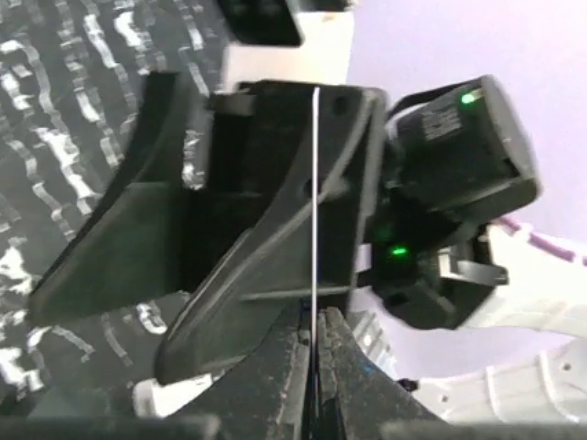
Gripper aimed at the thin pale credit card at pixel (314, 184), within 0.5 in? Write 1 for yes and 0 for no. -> 0
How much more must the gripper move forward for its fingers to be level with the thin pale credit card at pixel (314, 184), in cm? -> 7.1
